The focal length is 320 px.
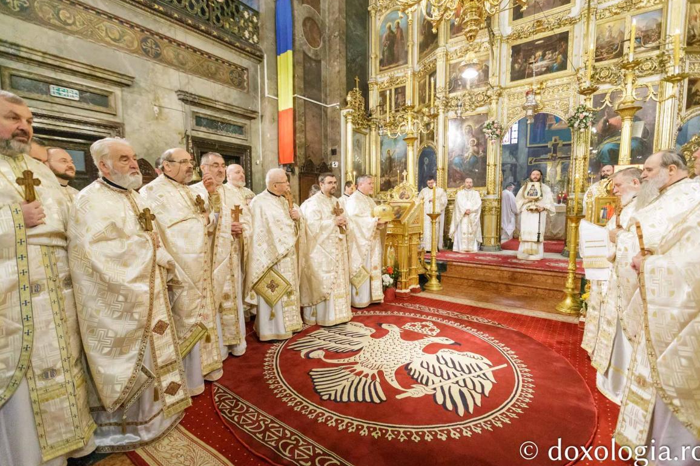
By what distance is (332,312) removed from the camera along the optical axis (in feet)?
16.0

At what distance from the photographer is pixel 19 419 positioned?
1.95m

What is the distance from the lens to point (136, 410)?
8.15 ft

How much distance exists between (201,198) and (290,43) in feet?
32.7

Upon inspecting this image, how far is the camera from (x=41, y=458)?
2.03 m

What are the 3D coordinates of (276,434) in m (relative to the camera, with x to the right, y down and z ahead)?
(-0.58, 1.59, 2.56)

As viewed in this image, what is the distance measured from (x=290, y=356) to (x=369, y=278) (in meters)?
2.24

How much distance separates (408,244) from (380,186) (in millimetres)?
7377

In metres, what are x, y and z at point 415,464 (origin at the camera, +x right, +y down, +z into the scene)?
(0.45, 1.59, 2.23)

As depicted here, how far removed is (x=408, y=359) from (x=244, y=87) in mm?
10471

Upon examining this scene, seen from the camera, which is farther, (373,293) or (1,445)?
(373,293)

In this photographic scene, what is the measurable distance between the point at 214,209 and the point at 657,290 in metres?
3.69

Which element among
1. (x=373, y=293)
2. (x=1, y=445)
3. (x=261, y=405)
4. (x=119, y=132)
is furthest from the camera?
(x=119, y=132)

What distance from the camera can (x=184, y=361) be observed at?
3.06 metres

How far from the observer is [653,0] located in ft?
28.1

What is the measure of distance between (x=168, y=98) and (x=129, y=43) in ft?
4.53

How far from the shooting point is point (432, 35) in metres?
12.4

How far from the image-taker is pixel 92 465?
7.52ft

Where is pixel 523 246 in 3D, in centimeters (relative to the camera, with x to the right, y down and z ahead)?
(470, 35, 871)

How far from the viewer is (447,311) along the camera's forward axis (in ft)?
18.3

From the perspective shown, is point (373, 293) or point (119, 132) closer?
point (373, 293)

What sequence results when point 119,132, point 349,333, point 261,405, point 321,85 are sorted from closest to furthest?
1. point 261,405
2. point 349,333
3. point 119,132
4. point 321,85

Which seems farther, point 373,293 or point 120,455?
point 373,293
